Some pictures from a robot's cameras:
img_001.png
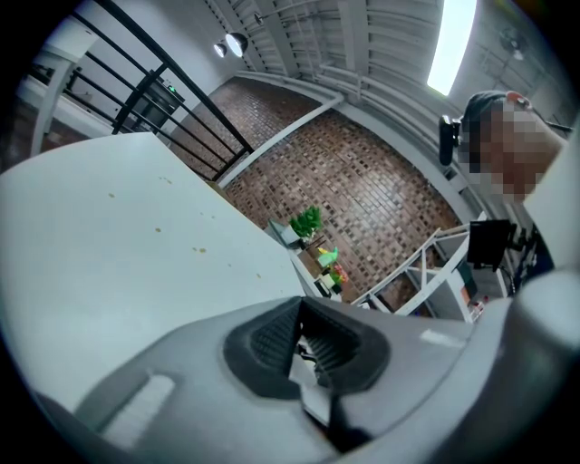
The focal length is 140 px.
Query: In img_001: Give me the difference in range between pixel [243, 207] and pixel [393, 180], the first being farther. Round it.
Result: Pixel [243, 207] is farther by 44 centimetres.
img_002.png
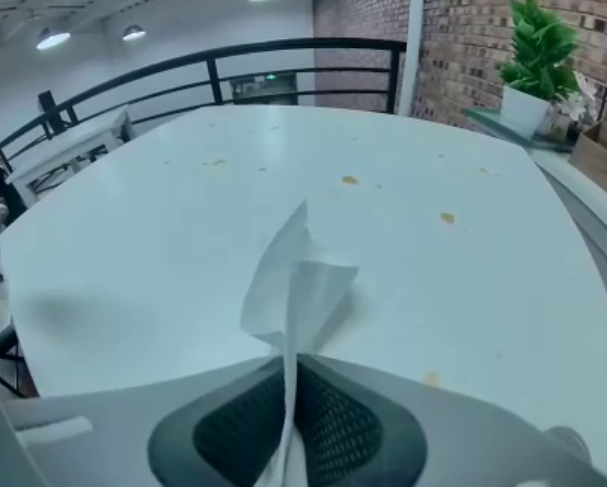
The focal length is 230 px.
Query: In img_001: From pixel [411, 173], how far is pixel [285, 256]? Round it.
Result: Roughly 164 centimetres.
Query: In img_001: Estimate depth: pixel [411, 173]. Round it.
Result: 118 centimetres from the camera.
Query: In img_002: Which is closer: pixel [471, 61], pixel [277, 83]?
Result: That would be pixel [471, 61].
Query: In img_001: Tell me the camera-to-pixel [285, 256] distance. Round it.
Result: Around 67 centimetres.
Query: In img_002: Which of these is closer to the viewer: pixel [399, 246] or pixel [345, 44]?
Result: Pixel [399, 246] is nearer the lens.
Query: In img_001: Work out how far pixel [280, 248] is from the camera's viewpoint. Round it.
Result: Maybe 69 centimetres.
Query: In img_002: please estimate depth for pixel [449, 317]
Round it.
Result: Pixel [449, 317] sits about 12 centimetres away.
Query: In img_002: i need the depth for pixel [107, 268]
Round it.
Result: Its depth is about 15 centimetres.
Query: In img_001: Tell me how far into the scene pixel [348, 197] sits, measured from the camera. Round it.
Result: Roughly 135 centimetres.
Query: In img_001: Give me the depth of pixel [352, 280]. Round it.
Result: That's 118 centimetres.
